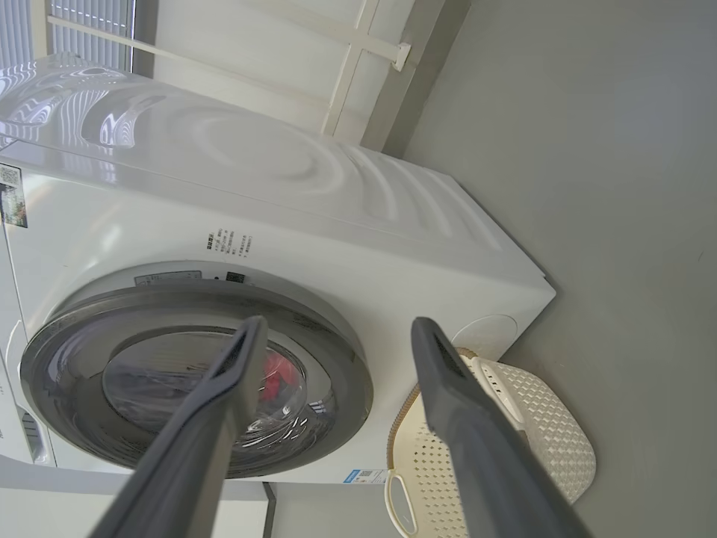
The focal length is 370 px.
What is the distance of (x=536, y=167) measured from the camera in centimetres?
69.9

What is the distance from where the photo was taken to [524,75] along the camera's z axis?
0.784 m

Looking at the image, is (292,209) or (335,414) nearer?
(292,209)

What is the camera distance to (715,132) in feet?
1.459

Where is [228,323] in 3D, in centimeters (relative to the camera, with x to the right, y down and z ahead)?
(-15.9, 6.6, 43.0)

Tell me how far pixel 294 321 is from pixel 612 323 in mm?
420

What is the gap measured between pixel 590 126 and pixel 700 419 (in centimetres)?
43.7

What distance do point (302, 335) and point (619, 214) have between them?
462 mm

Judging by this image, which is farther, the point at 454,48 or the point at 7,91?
the point at 454,48

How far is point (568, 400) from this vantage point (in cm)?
53.2

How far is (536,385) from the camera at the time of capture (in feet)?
1.650

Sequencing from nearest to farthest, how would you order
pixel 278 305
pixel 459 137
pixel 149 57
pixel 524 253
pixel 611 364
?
pixel 278 305 < pixel 611 364 < pixel 524 253 < pixel 459 137 < pixel 149 57

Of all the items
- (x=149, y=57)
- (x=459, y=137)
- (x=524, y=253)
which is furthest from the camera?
(x=149, y=57)

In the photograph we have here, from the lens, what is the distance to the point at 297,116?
1312 millimetres

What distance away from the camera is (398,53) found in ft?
4.062

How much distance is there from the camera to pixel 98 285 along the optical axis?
40.3 cm

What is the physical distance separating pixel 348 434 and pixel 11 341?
0.511 metres

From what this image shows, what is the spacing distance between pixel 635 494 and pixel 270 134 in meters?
0.774

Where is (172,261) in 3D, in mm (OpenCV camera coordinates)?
(-221, -10, 418)

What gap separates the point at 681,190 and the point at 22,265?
77.8 cm

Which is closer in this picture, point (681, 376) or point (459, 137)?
point (681, 376)

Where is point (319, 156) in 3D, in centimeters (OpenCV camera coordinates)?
(-7.6, -20.9, 70.0)

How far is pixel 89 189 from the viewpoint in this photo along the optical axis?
0.357 m
